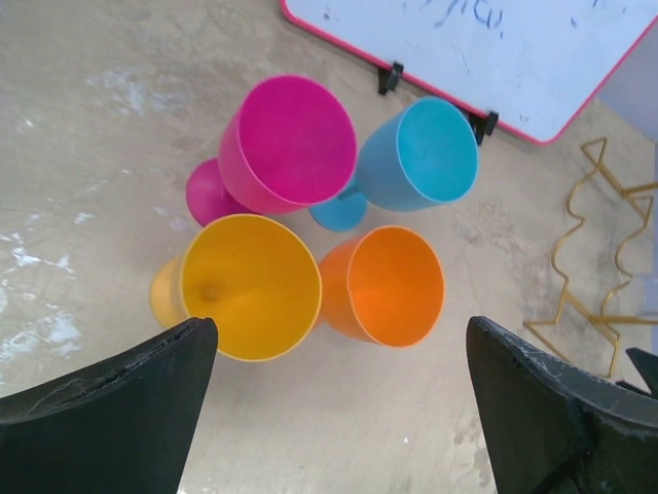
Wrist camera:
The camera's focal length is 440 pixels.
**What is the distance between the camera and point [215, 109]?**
It's 16.9 inches away.

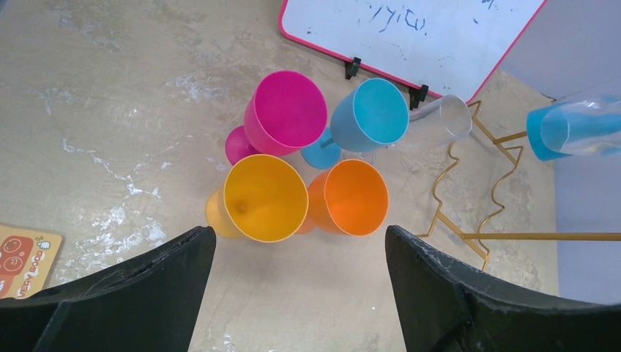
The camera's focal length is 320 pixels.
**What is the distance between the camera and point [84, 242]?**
It's 14.3 inches away.

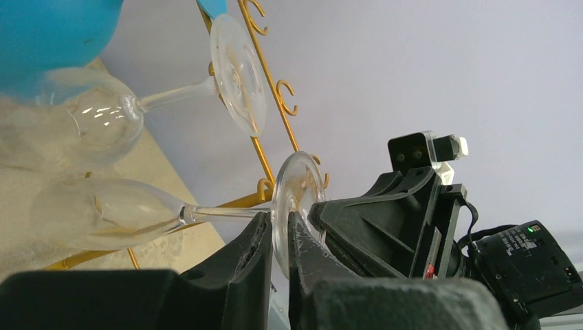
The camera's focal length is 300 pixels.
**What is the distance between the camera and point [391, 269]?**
It's 7.4 inches away.

